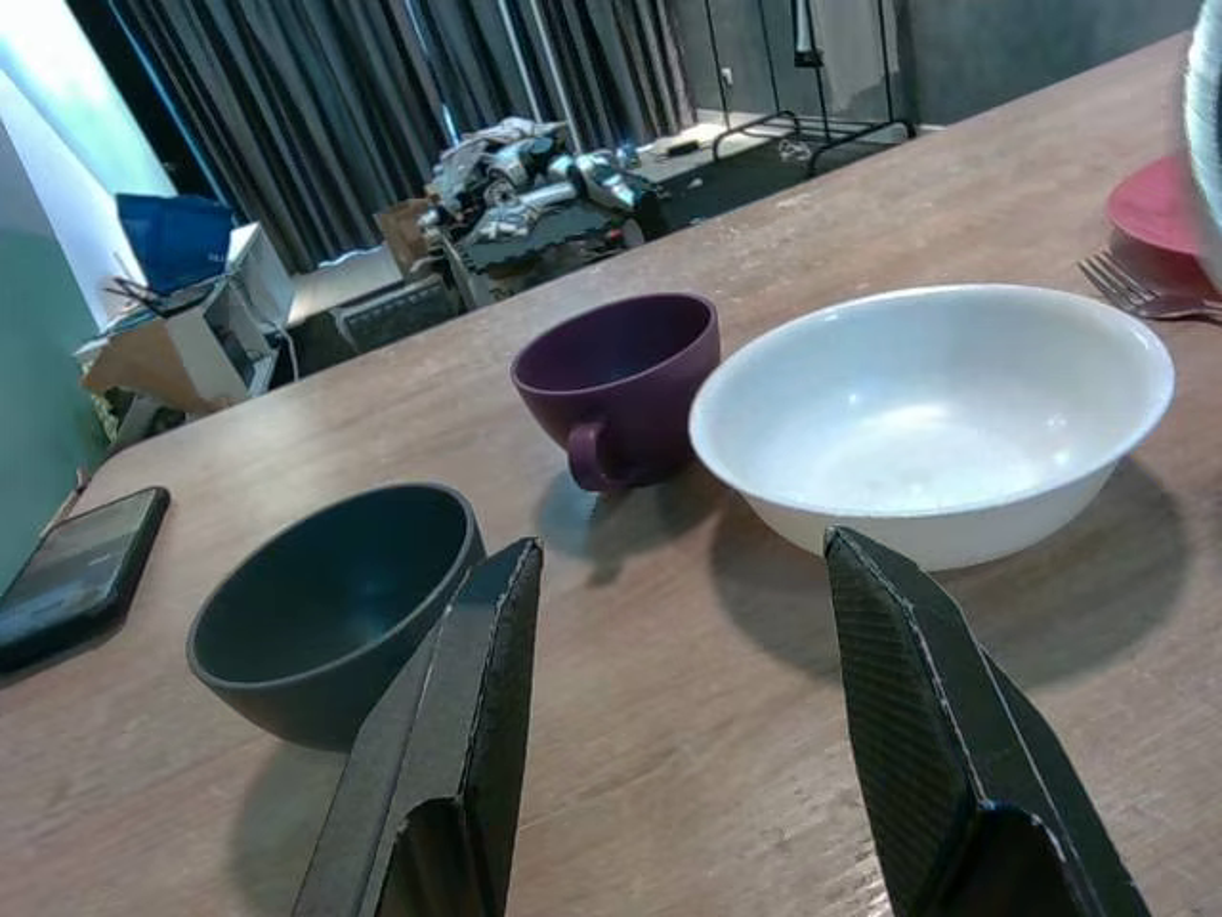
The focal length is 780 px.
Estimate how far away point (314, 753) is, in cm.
27.7
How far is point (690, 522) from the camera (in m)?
0.325
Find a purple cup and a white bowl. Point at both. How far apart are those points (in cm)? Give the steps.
Purple cup: at (621, 388), depth ≈ 31.1 cm
White bowl: at (938, 415), depth ≈ 31.9 cm
Offset across the image ≈ 13.0 cm
Depth offset = 31.9 - 31.1 = 0.8 cm
Total distance = √(offset across the image² + depth offset²) = √(13.0² + 0.8²) = 13.0 cm
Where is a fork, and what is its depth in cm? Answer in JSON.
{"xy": [1146, 291], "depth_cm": 36.7}
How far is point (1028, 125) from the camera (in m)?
0.655
